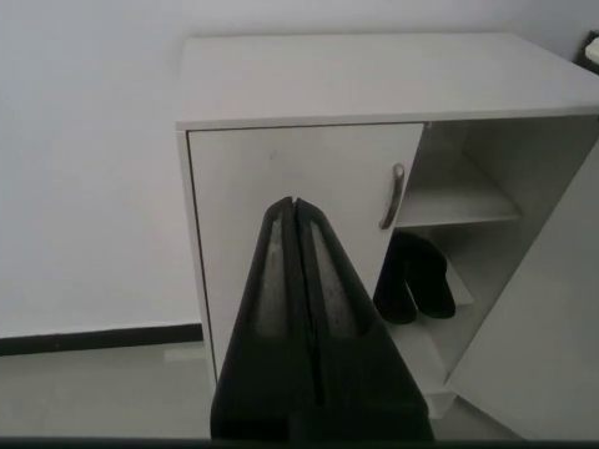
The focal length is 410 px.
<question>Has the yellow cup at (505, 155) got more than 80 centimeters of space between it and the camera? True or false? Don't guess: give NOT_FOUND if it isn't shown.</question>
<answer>NOT_FOUND</answer>
<question>Estimate depth: pixel (532, 212).</question>
<answer>Looks like 69 centimeters.</answer>
<question>Estimate depth: the cabinet at (298, 75). Don't guess: give NOT_FOUND if it isn't shown.</question>
<answer>The depth is 50 centimeters.</answer>
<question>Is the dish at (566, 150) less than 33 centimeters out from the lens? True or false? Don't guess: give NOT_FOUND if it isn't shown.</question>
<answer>NOT_FOUND</answer>
